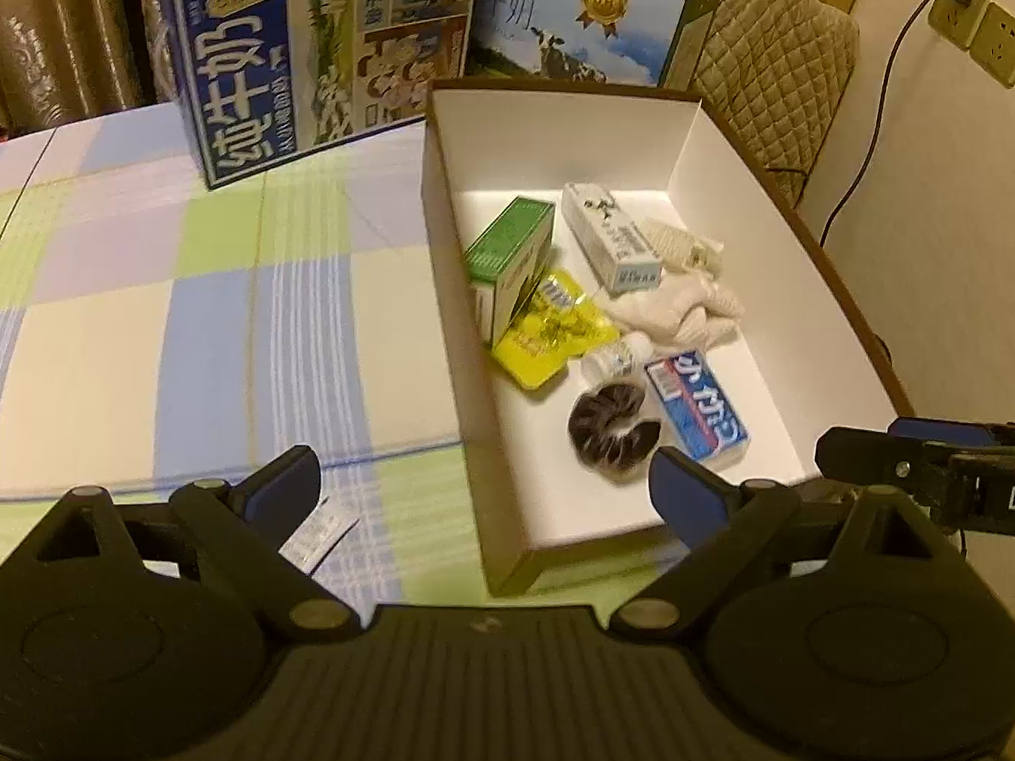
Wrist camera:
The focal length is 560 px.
Before I pick it up, is the white tube box at <611, 246> wider than 0.03 m?
Answer:
Yes.
Given the blue-and-white pack at <696, 406> and the white tube box at <611, 246>, return the one closer to the camera. Reply in plain English.
Answer:
It's the blue-and-white pack.
How far back from the lens is the yellow pouch at <551, 336>? A rough figure will do. Reply in plain English.
Answer:
Roughly 0.39 m from the viewpoint.
What's the range from the camera to the small white sachet at <317, 536>? A rough figure will do. Reply in plain English.
Answer:
Its depth is about 0.30 m.
Depth estimate for the green carton at <510, 246>, please. A rough figure will do. Reply in plain English.
Answer:
It's about 0.36 m away.
